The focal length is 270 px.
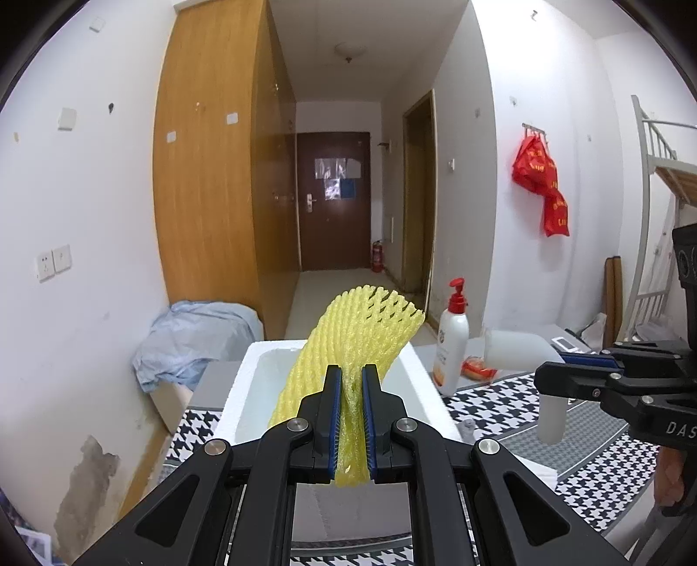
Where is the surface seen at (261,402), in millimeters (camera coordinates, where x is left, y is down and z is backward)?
(87, 97, -240)

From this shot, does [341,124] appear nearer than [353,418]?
No

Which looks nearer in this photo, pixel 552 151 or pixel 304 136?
pixel 552 151

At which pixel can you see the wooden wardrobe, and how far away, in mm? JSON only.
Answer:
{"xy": [209, 174], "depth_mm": 1103}

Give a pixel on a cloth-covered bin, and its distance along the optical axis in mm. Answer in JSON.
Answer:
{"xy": [196, 339], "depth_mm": 1054}

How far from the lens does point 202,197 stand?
114.1 centimetres

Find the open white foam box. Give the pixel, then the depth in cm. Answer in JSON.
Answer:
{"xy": [244, 383], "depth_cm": 22.4}

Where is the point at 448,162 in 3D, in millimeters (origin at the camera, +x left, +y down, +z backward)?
(-713, -1018, -1662)

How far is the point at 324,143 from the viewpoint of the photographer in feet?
10.782

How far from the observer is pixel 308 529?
0.177 meters

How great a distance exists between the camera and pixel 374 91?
2.685 metres

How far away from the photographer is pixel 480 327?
4.961 ft

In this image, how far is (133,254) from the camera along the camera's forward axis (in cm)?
96.5

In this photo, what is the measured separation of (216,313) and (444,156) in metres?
1.860

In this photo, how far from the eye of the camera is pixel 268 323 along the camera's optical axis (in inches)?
60.89

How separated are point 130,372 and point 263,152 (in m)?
1.413

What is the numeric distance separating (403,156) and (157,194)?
2.393 metres

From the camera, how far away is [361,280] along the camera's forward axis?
3.472m

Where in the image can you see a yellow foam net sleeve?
(370, 324)

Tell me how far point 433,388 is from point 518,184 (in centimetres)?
148.6

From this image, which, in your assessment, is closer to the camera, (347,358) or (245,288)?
(347,358)
